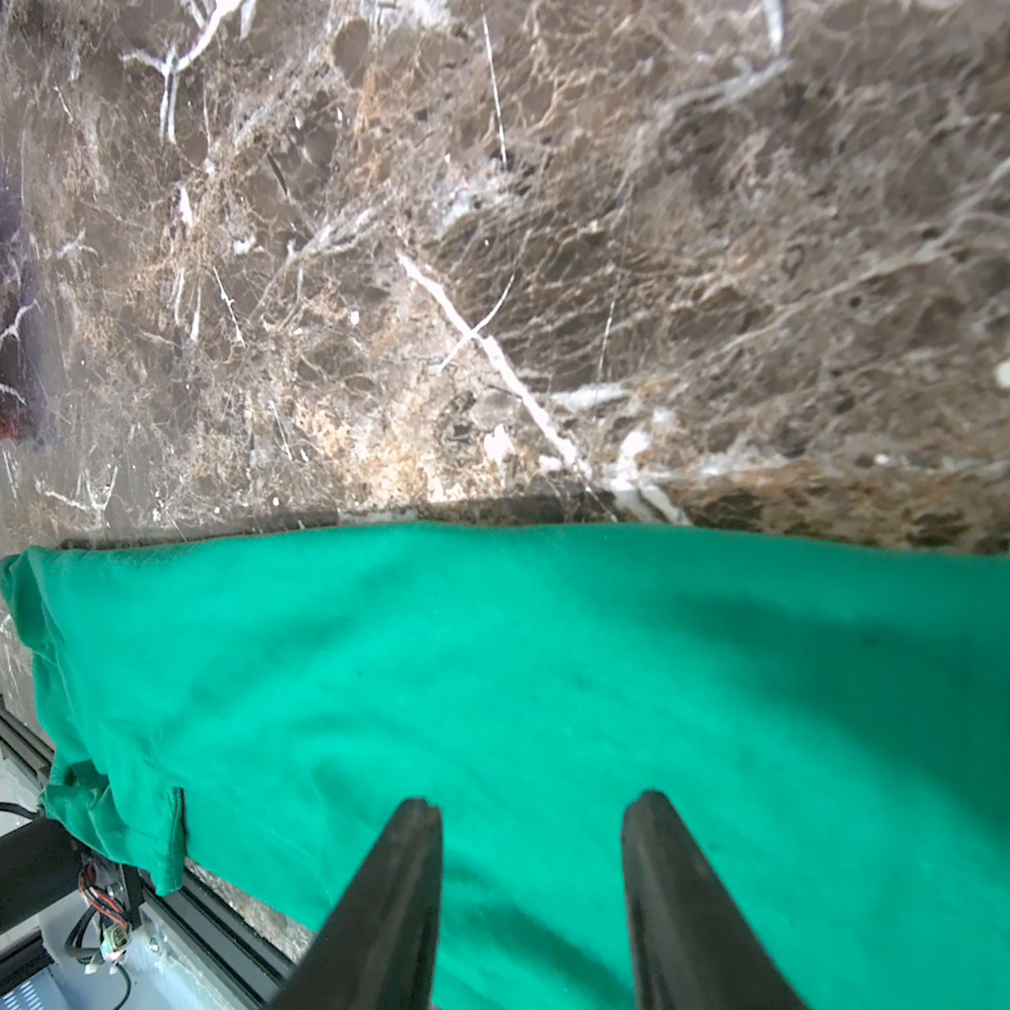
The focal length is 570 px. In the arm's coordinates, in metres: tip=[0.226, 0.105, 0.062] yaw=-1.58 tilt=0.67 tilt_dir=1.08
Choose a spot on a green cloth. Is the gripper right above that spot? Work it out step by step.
Green cloth: pixel (968, 766)
Spot straight below the gripper: (656, 696)
Gap right in the picture ≈ 0.059 m
Gap up in the picture ≈ 0.006 m (measured parallel to the ground, though from here the point appears below the landing spot)
Picture right, in the arm's axes = (cos(yaw), sin(yaw)) = (cos(-1.58), sin(-1.58)) = (-0.009, -1.000)
Picture up, in the arm's axes = (-sin(yaw), cos(yaw)) = (1.000, -0.009)
Move = gap right × picture right + gap up × picture up = 0.059 × (-0.009, -1.000) + 0.006 × (1.000, -0.009) = (0.005, -0.059) m
New position = tip + move = (0.226, 0.105) + (0.005, -0.059) = (0.231, 0.046) m
Distance to move = √(0.005² + (-0.059)²) = 0.059 m
Lined up (within 0.02 m)? 0.059 ≥ 0.02, so no
